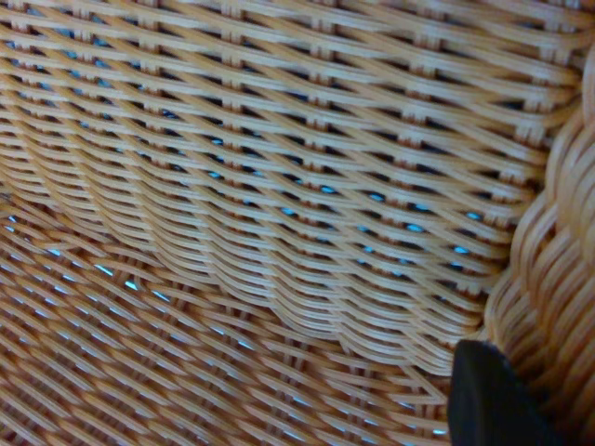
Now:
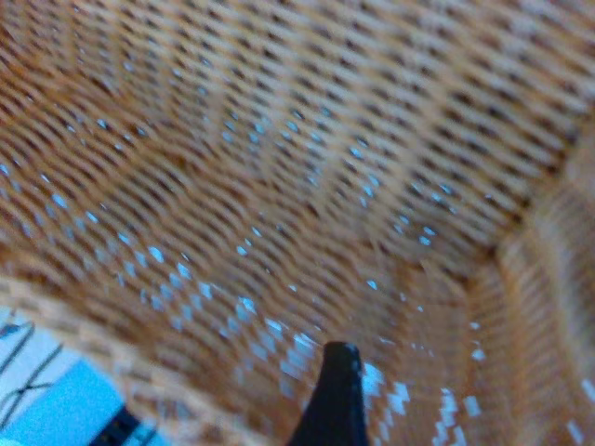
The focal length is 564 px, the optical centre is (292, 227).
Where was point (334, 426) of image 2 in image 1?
on the gripper
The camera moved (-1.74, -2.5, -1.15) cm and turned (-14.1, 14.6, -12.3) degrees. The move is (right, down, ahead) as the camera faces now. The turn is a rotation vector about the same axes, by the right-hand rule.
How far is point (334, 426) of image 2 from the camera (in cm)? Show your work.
In image 1: it moves with the camera, so can't triangulate
Estimated depth ~ 9.1 cm
